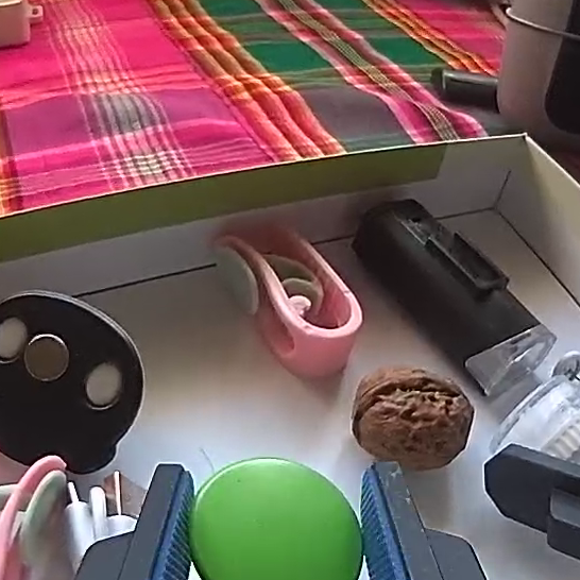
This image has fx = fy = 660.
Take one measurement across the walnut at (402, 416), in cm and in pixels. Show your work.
Physical size ≈ 3.0 cm
Edge pixels: (353, 400), (469, 438)
Size in pixels = √((469 − 353)² + (438 − 400)²) = 122 px
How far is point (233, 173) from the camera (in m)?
0.180
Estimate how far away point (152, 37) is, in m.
0.320
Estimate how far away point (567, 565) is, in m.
0.147
